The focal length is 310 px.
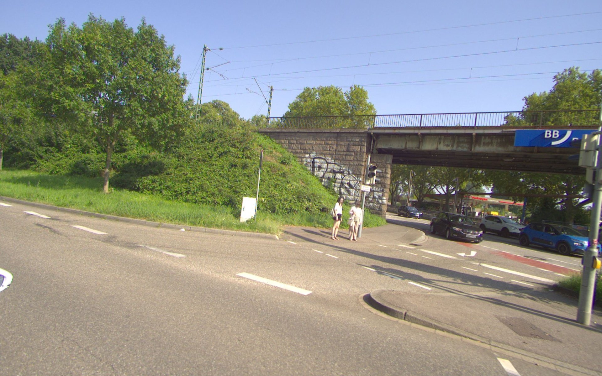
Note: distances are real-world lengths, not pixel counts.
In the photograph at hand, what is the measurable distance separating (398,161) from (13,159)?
3442cm

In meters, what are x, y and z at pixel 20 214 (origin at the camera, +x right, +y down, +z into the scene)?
(-8.87, 0.55, 9.74)

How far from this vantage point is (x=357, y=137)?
22.7m

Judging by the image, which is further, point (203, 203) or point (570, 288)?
point (203, 203)

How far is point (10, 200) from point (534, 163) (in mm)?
28725

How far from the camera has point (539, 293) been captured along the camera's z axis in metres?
7.01

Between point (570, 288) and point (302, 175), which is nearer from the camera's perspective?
point (570, 288)

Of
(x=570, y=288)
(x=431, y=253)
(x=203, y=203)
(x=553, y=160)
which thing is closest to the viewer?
(x=570, y=288)

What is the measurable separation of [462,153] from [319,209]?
13.4 metres

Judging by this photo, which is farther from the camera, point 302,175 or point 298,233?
point 302,175

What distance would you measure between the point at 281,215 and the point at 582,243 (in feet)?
49.7

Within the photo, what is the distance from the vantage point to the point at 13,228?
24.6 feet

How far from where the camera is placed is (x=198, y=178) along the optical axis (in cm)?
1757

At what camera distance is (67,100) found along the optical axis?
13.0 meters

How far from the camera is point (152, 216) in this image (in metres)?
10.6

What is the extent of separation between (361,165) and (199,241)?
15767 millimetres

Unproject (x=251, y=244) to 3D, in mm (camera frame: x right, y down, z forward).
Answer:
(-1500, 1380, 9147)

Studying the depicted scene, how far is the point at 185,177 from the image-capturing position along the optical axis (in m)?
18.0

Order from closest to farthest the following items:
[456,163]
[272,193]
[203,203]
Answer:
[203,203] → [272,193] → [456,163]

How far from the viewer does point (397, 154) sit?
23.9 m

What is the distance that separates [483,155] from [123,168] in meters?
25.0

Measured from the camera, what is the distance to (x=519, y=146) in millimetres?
18577

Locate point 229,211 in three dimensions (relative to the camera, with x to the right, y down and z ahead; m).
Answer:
(-3.40, 0.65, 14.35)
